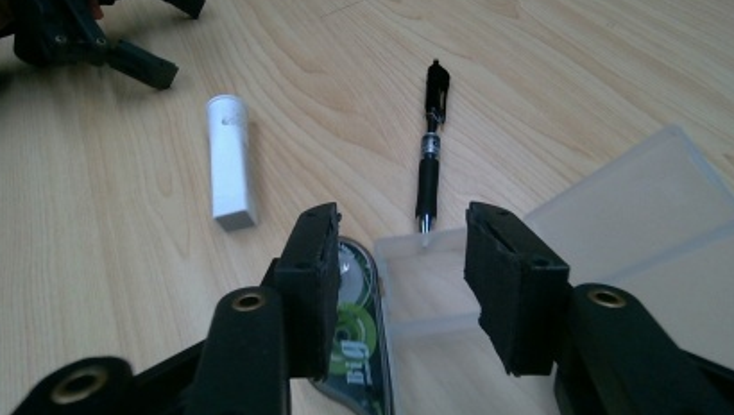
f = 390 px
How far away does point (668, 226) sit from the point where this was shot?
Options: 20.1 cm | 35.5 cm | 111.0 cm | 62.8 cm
20.1 cm
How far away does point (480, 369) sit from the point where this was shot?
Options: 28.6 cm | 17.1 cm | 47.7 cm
17.1 cm
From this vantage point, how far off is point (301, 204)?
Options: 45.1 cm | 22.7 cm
22.7 cm
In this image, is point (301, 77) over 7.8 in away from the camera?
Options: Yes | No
Yes
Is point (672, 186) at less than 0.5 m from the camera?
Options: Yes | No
Yes
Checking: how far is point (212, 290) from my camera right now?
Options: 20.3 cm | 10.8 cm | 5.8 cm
20.3 cm
